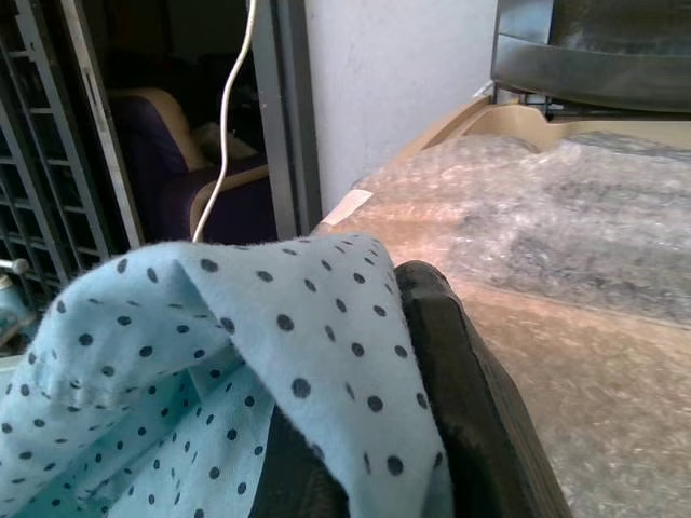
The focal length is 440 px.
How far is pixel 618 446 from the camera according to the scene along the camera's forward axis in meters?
0.169

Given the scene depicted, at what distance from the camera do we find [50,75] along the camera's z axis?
0.944 m

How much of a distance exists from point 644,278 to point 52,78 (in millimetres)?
1152

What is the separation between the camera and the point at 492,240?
23.0cm

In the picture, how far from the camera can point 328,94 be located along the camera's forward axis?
32.31 inches

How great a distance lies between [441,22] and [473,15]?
2.00 inches

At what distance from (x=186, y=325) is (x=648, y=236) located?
0.702 feet

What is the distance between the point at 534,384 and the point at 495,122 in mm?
393

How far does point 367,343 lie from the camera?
0.205 ft

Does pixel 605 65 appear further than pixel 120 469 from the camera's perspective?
Yes

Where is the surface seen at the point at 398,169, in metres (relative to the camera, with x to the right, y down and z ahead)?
(0.037, -0.060, 0.313)

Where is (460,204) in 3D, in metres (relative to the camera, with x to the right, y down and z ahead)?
(0.066, -0.029, 0.256)

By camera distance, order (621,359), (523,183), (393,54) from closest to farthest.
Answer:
(621,359)
(523,183)
(393,54)

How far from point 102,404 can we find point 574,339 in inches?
7.20

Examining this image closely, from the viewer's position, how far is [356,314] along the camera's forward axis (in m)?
0.064

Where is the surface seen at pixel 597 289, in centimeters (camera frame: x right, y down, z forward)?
(11.3, 1.6, 19.7)

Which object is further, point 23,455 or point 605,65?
point 605,65

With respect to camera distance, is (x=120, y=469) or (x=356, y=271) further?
(x=120, y=469)

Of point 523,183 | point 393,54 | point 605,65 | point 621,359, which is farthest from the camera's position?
point 393,54

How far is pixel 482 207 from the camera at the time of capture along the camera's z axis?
0.247 m

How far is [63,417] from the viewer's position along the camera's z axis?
0.076 m

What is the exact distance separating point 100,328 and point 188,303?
0.61 inches

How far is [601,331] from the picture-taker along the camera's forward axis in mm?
187
